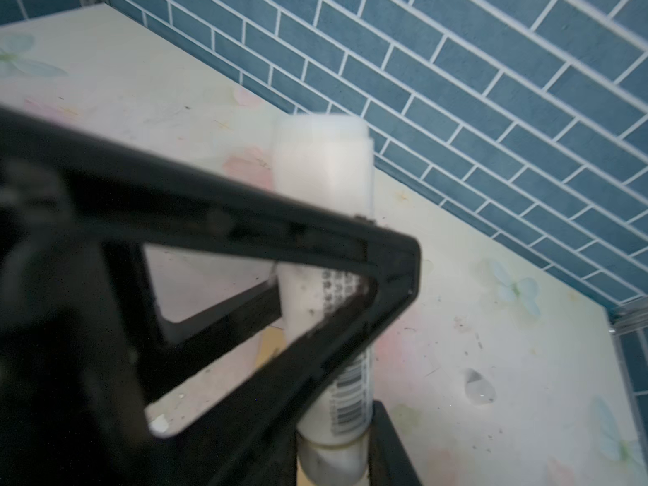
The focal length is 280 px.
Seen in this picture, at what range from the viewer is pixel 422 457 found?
29.2 centimetres

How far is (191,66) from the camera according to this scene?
53.2 cm

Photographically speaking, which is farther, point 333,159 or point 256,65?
point 256,65

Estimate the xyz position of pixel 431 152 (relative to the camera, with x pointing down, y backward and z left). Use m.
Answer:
(-0.153, -0.514, -0.197)

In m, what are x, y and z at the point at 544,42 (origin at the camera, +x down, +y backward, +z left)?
(-0.241, -0.367, -0.283)

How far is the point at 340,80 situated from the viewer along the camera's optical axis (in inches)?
19.74

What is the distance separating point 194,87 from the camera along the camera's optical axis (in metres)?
0.504

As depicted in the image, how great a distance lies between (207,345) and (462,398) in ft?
1.216

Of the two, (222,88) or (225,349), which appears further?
(222,88)

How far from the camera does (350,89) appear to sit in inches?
19.85

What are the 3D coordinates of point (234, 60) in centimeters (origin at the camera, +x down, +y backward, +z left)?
(-32.9, -56.0, 17.2)

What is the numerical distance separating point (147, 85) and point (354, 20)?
342 mm

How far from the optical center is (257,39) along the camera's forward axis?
0.515 meters

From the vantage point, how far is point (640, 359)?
496mm

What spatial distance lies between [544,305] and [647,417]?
0.759ft

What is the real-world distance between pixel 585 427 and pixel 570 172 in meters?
0.356

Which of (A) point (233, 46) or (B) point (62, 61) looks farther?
(A) point (233, 46)

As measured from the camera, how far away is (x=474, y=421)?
333mm

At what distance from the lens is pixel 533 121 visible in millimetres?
422

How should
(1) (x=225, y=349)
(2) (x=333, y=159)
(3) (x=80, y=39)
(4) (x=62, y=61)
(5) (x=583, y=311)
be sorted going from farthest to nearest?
(5) (x=583, y=311) → (3) (x=80, y=39) → (4) (x=62, y=61) → (1) (x=225, y=349) → (2) (x=333, y=159)

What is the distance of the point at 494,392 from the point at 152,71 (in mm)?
688

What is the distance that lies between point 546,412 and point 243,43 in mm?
739

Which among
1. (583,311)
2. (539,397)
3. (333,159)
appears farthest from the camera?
(583,311)
